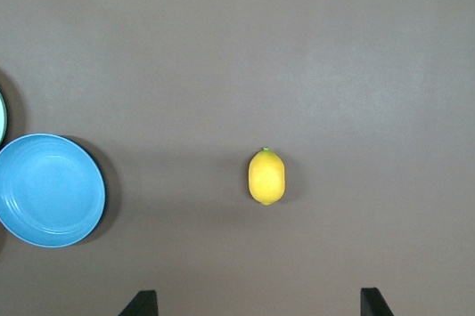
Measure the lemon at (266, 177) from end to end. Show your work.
True size ~ 9.0 cm
Edges: (266, 148), (266, 205)
Apparent size = 205 - 148 = 57 px
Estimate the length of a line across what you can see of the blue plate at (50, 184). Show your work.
True size ~ 19.5 cm
Edges: (50, 134), (50, 247)
Apparent size = 247 - 134 = 113 px
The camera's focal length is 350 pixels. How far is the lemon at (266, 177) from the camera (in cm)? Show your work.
Depth = focal length * true size / apparent size = 350 * 9.0 / 57 = 55.3 cm
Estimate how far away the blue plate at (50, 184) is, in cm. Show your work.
Depth = focal length * true size / apparent size = 350 * 19.5 / 113 = 60.4 cm
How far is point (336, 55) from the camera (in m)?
0.56
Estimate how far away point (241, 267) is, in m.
0.62
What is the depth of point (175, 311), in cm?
63.0
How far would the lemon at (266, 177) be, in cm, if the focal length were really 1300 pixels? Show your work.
Depth = focal length * true size / apparent size = 1300 * 9.0 / 57 = 205.3 cm
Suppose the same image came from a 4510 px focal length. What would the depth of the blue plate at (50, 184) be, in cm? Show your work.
Depth = focal length * true size / apparent size = 4510 * 19.5 / 113 = 778.3 cm
